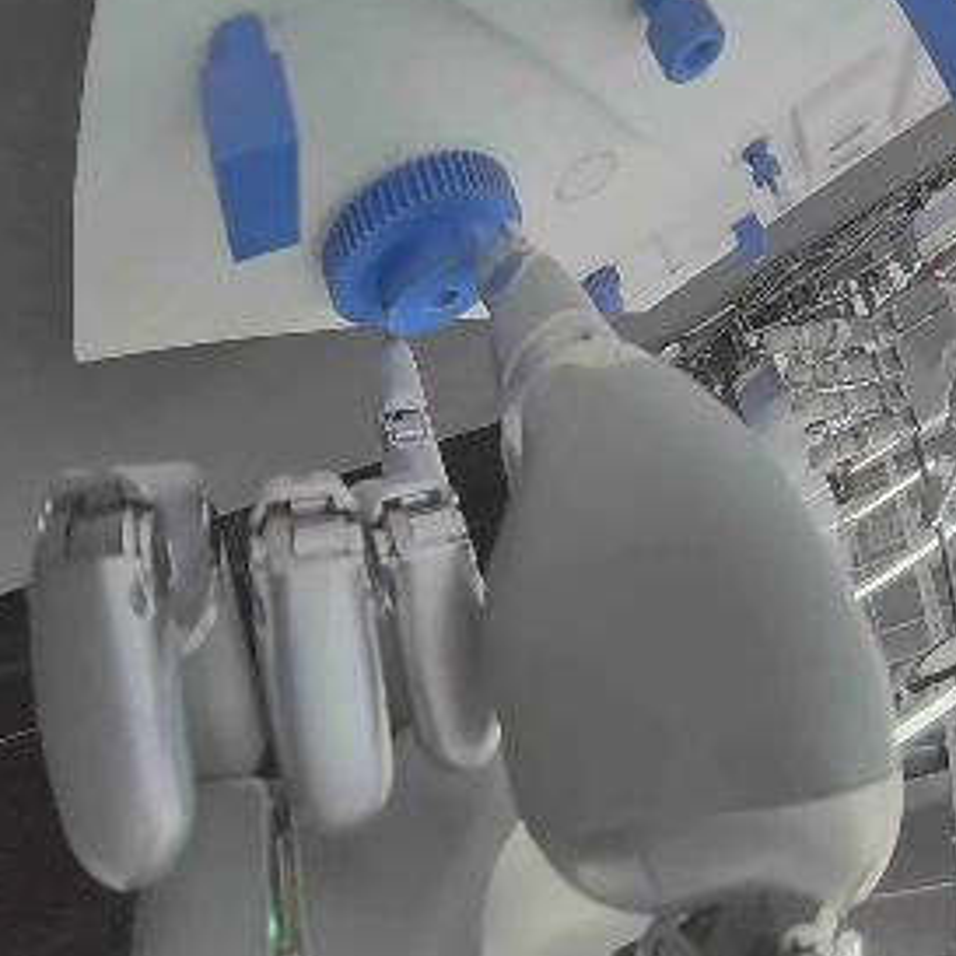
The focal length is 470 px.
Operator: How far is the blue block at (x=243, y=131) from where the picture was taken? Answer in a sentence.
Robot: The distance between the lens and the blue block at (x=243, y=131) is 52 millimeters.
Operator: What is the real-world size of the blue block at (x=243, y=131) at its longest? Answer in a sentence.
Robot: At its longest, the blue block at (x=243, y=131) measures roughly 32 millimeters.
